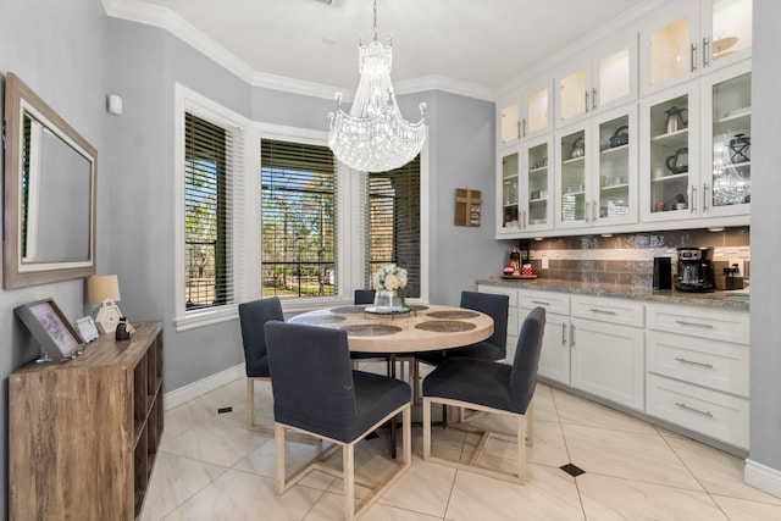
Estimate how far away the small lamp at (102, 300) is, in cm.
226.8
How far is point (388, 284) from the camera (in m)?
2.63
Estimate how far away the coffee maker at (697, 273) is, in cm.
274.0
